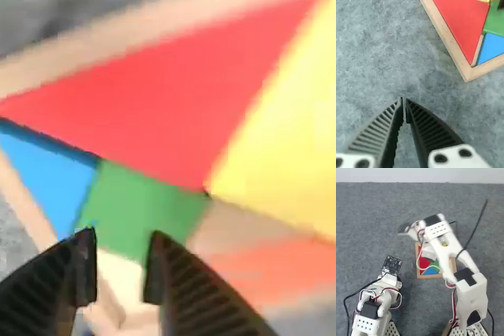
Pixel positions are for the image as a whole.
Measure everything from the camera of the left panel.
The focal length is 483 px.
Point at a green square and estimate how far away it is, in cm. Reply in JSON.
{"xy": [130, 210], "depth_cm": 15.8}
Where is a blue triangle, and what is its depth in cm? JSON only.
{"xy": [45, 178], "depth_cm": 15.9}
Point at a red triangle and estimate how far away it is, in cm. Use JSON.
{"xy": [158, 109], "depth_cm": 14.0}
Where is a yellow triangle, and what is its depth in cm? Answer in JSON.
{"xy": [313, 141], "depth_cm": 14.3}
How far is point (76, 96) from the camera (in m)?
0.142
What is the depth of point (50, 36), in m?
0.142
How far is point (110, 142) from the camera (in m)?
0.147
